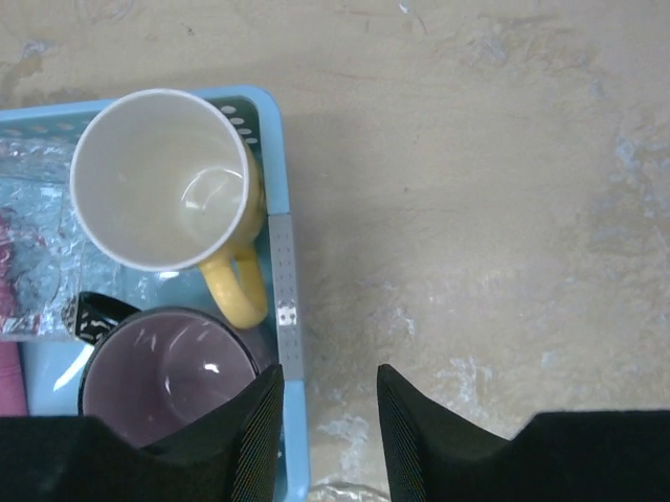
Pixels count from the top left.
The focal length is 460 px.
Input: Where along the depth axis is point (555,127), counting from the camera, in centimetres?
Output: 29.2
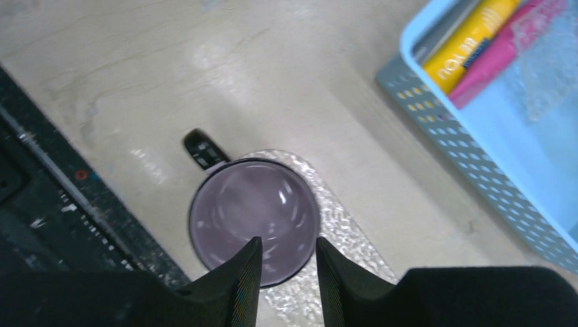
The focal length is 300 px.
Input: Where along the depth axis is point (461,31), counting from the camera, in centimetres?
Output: 26.8
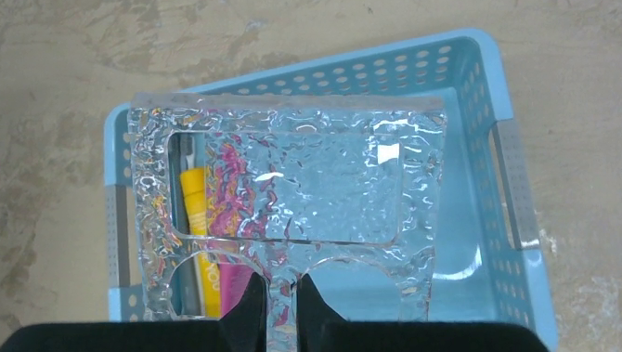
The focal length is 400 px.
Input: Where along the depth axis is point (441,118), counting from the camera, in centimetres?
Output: 12.1
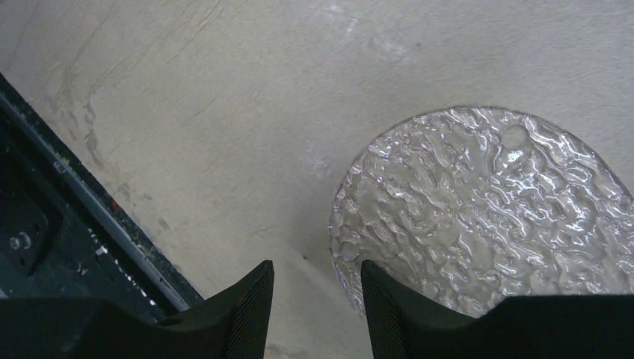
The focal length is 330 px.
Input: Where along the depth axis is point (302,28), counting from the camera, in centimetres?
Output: 14.4
